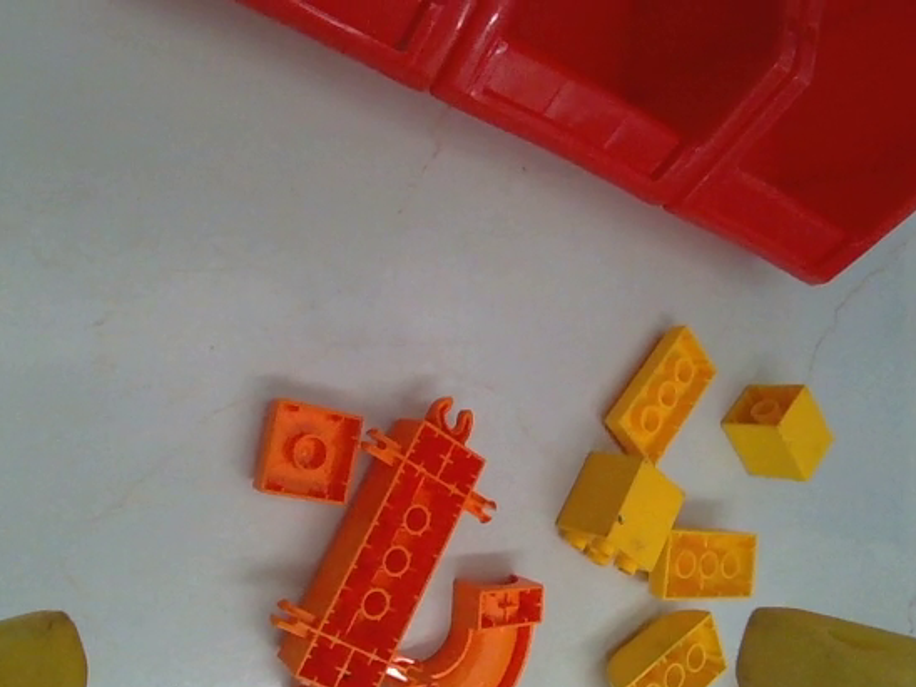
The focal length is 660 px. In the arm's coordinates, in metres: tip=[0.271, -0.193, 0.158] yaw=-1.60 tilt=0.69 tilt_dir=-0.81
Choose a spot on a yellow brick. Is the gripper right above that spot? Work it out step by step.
Yellow brick: at (774, 425)
Where the gripper would land: (194, 518)
Error right in the image ≈ 0.267 m
Error up in the image ≈ 0.026 m
Image right, in the arm's axes = (cos(yaw), sin(yaw)) = (cos(-1.60), sin(-1.60)) = (-0.029, -1.000)
Image up, in the arm's axes = (-sin(yaw), cos(yaw)) = (1.000, -0.029)
Move = error right × image right + error up × image up = 0.267 × (-0.029, -1.000) + 0.026 × (1.000, -0.029) = (0.018, -0.268) m
Goal = tip + move = (0.271, -0.193) + (0.018, -0.268) = (0.289, -0.461) m
Length of the move = √(0.018² + (-0.268)²) = 0.269 m
Lined up (within 0.02 m)? 0.269 ≥ 0.02, so no
